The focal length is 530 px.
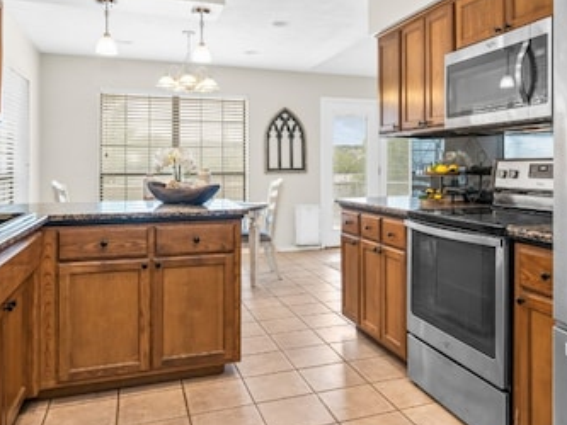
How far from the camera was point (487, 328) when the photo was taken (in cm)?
221

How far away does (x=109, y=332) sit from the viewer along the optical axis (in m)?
2.86

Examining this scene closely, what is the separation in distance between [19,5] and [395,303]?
3725mm

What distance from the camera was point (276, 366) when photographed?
321cm

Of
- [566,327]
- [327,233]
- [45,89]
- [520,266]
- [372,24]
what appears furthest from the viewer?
[327,233]

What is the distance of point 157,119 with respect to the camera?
6775mm

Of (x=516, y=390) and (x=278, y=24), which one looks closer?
(x=516, y=390)

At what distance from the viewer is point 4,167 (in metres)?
4.93

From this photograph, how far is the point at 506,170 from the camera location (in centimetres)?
285

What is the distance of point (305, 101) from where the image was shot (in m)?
7.21

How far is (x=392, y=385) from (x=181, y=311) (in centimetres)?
118

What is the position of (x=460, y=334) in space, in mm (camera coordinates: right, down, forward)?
(804, 544, 2409)

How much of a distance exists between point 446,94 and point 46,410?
264 centimetres

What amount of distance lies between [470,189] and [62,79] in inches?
197

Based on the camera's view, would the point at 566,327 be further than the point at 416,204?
No

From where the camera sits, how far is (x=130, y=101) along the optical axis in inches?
261

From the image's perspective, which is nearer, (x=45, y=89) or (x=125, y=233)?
(x=125, y=233)

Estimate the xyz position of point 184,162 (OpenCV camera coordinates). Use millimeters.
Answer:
(-667, -356, 3722)

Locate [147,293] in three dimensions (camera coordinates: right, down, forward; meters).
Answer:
(-0.69, 0.40, 2.88)

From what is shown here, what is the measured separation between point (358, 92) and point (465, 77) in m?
4.76

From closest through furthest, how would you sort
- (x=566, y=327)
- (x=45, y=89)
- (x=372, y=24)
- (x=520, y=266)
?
(x=566, y=327)
(x=520, y=266)
(x=372, y=24)
(x=45, y=89)

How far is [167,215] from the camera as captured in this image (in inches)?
113

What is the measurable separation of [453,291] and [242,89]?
16.7 ft
